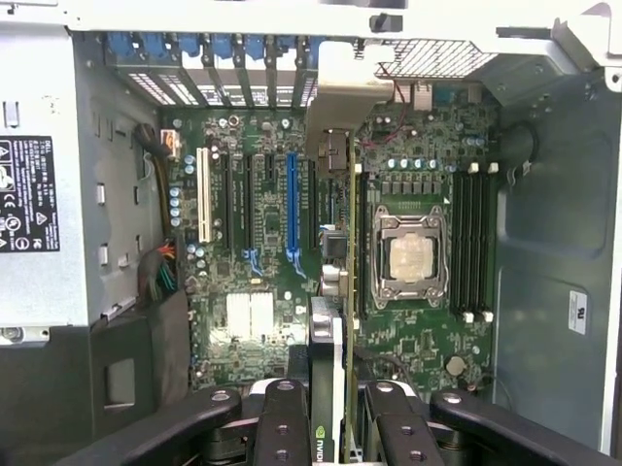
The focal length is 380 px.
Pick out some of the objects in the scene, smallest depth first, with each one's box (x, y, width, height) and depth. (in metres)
1. white pci slot: [196, 148, 16, 95]; 0.344 m
2. black ram slot: [221, 154, 12, 96]; 0.359 m
3. green motherboard: [163, 88, 335, 305]; 0.362 m
4. black ram slot: [243, 154, 11, 96]; 0.362 m
5. blue pcie slot: [286, 152, 20, 127]; 0.364 m
6. black ram slot: [307, 160, 12, 90]; 0.368 m
7. silver cpu socket: [370, 205, 78, 104]; 0.375 m
8. black ram slot: [357, 172, 11, 147]; 0.376 m
9. black ram slot: [460, 175, 12, 137]; 0.376 m
10. black ram slot: [470, 174, 14, 137]; 0.379 m
11. black ram slot: [479, 176, 16, 135]; 0.380 m
12. black ram slot: [450, 174, 13, 139]; 0.384 m
13. black ram slot: [466, 175, 12, 137]; 0.385 m

